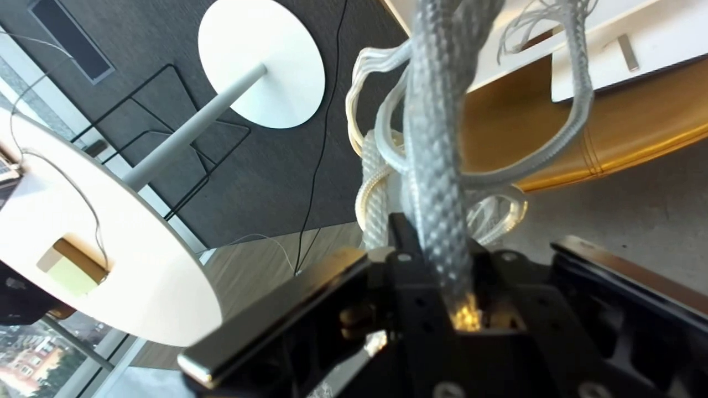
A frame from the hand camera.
Operator: How much distance lies between the point at <110, 283> and the point at <149, 281>, point to point, in cm?
Robot: Approximately 18.3 centimetres.
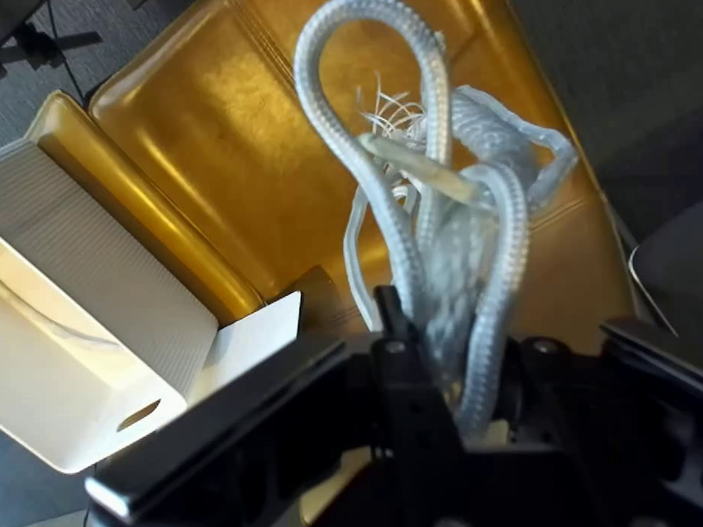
Operator: How much distance lies between the point at <627, 294> and the point at <456, 300>, point to point, in cm?
Robot: Approximately 46.8 centimetres.
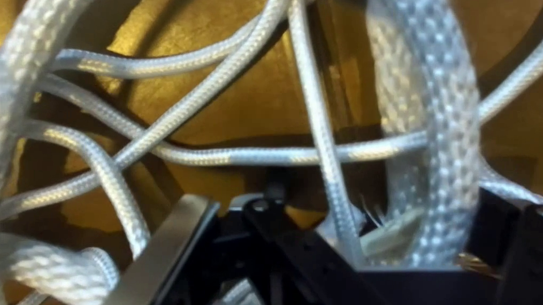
Operator: How much distance lies between the point at <340, 60> and the point at <364, 13>, point to point, in cm?
Robot: Approximately 1.8 centimetres.
